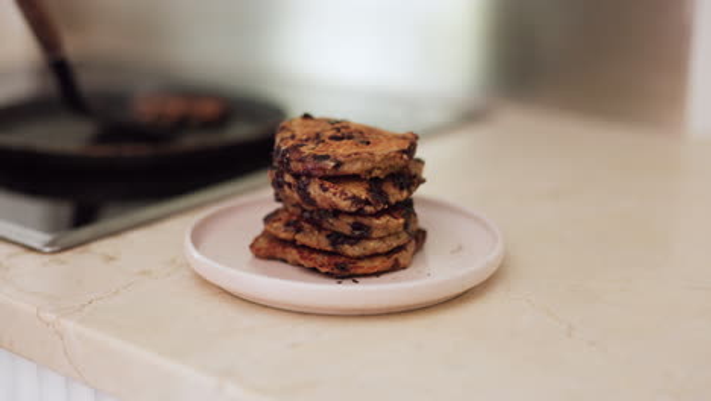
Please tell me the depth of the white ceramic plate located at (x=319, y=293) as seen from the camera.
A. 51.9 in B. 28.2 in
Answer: B
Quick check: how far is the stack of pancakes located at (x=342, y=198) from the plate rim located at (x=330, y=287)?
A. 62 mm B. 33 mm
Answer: A
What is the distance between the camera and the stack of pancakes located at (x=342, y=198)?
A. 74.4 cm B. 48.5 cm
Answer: A
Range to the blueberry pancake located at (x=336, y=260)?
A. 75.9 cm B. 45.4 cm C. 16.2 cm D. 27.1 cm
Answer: A
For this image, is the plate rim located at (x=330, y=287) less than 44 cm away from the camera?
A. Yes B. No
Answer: B
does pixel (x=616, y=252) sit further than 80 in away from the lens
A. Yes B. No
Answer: B
